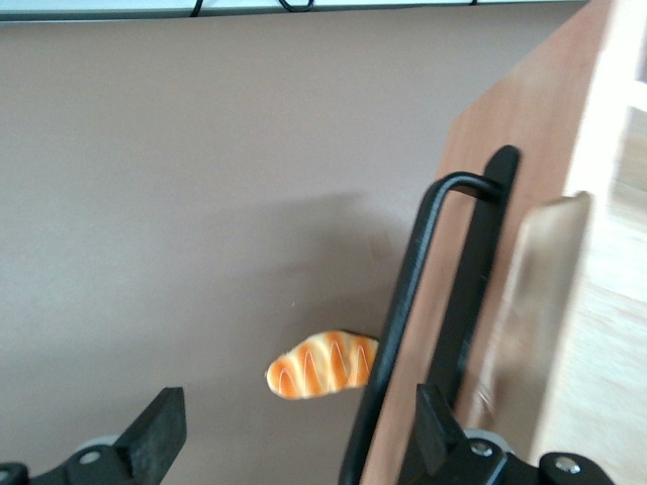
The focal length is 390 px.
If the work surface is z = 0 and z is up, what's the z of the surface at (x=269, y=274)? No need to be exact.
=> 0.00 m.
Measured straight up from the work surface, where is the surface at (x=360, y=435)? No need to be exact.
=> 0.25 m.
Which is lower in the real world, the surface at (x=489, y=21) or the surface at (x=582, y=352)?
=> The surface at (x=489, y=21).
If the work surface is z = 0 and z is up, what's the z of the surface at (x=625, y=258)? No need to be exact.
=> 0.20 m.
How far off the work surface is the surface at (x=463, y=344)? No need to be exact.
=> 0.26 m.
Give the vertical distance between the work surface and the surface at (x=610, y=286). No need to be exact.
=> 0.20 m.
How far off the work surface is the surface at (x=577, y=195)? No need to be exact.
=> 0.30 m.
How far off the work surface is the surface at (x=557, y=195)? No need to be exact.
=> 0.30 m.
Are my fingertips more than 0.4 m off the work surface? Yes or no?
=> No.
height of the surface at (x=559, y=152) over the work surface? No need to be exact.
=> 0.29 m.
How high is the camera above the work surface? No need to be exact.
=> 0.43 m.
